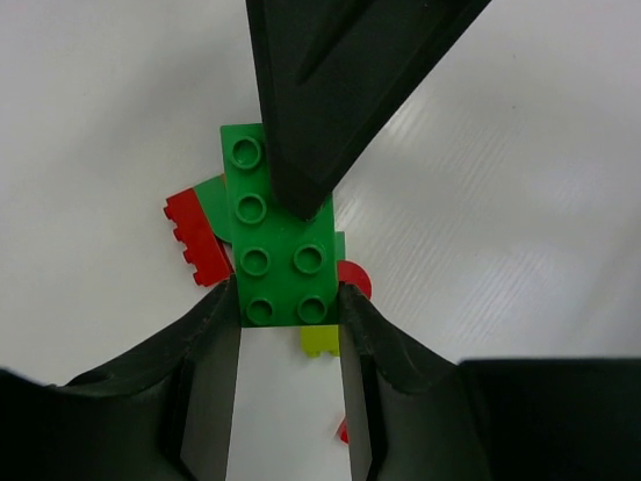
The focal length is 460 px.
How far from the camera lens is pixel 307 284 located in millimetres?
139

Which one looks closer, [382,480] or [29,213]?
[382,480]

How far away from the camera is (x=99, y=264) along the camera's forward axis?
31.4cm

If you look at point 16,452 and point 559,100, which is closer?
point 16,452

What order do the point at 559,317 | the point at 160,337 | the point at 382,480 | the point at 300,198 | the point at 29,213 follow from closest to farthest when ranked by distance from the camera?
the point at 382,480 → the point at 160,337 → the point at 300,198 → the point at 29,213 → the point at 559,317

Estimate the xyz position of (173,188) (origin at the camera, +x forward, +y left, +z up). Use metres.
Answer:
(0.323, 0.105, 0.037)

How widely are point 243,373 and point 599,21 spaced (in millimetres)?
386

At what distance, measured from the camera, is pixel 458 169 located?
340 millimetres

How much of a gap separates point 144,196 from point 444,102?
9.13 inches

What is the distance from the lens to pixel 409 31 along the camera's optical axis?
10.8 centimetres

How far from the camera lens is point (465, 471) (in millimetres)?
42

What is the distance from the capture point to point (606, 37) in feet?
1.18

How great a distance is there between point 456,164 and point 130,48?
257mm

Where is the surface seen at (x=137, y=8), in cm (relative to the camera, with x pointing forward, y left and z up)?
(33.3, 13.7, 17.3)

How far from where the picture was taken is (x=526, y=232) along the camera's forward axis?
1.116 ft

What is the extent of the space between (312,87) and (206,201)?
0.20 m

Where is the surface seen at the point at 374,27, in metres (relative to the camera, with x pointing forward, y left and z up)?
(0.108, -0.013, 0.051)

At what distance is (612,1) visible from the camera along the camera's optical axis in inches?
14.29

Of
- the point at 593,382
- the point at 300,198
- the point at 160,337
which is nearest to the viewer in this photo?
the point at 593,382

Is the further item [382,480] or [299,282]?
[299,282]

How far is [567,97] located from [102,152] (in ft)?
1.16

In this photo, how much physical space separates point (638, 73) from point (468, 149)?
15.4cm

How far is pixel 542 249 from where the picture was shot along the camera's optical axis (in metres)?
0.34
